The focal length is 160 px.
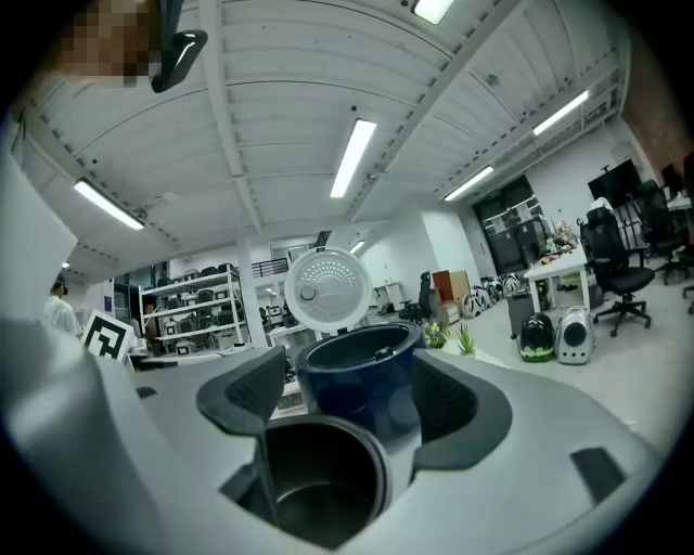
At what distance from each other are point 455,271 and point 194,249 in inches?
217.75

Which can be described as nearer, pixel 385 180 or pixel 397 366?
pixel 397 366

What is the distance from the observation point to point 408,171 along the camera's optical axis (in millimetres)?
2569

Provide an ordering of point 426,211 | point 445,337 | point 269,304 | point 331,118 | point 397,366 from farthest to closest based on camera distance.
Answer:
point 269,304
point 426,211
point 331,118
point 445,337
point 397,366

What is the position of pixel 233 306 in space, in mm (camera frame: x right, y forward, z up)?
(-1785, 2265, -565)

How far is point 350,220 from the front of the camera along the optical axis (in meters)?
3.664

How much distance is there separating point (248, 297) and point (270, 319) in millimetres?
4904

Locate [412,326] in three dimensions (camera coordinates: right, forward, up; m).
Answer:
(0.140, 0.322, -0.119)

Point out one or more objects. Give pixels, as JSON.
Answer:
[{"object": "pot", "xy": [316, 489]}]

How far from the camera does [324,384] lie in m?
0.213

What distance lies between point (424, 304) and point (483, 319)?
1.063 m

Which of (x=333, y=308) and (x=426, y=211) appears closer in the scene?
(x=333, y=308)

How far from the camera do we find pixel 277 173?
6.113 feet

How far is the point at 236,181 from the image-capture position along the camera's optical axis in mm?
1638

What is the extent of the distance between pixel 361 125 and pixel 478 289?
11.054 ft

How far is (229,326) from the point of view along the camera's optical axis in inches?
86.51

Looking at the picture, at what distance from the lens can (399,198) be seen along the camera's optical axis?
3.464 metres

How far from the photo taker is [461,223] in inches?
141.25
